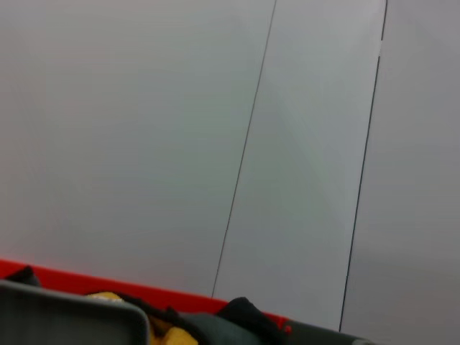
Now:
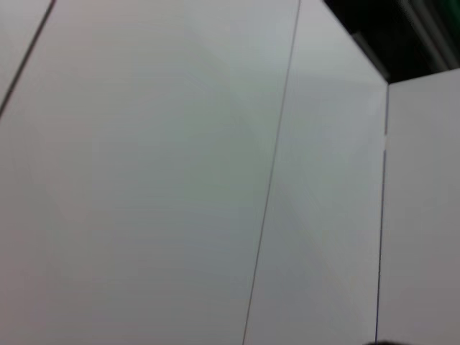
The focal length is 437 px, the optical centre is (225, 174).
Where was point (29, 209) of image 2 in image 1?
[20, 91]
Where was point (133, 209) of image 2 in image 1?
[121, 99]
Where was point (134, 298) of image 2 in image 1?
[125, 182]
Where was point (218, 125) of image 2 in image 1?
[208, 19]
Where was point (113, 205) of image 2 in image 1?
[101, 94]
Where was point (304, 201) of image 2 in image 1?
[293, 103]
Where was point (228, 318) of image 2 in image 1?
[215, 207]
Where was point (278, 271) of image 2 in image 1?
[264, 168]
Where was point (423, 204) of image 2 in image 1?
[411, 111]
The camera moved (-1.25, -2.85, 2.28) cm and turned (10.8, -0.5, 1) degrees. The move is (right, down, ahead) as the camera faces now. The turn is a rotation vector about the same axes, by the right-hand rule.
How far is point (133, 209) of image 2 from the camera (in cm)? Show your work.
Match in image 1: (121, 99)
Lens distortion: small
With the camera's turn undone = (121, 99) rotated by (-10.8, 0.5, -1) degrees = (126, 184)
Shift in y = 184 - 209 = -25 px
Pixels from centre = 184 - 174 = 10 px
Depth = (focal length * move down - pixels from centre * move ahead) / shift = (437 * (-2.85) - 10 * 2.28) / (-25) = (-1245.45 - 22.8) / (-25) = -1268.25 / (-25) = 50.7 cm
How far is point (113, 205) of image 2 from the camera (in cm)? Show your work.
Match in image 1: (101, 94)
Lens distortion: small
With the camera's turn undone = (101, 94) rotated by (-10.8, 0.5, -1) degrees = (106, 179)
Shift in y = 179 - 205 = -26 px
Pixels from centre = 179 - 174 = 5 px
Depth = (focal length * move down - pixels from centre * move ahead) / shift = (437 * (-2.85) - 5 * 2.28) / (-26) = (-1245.45 - 11.4) / (-26) = -1256.85 / (-26) = 48.3 cm
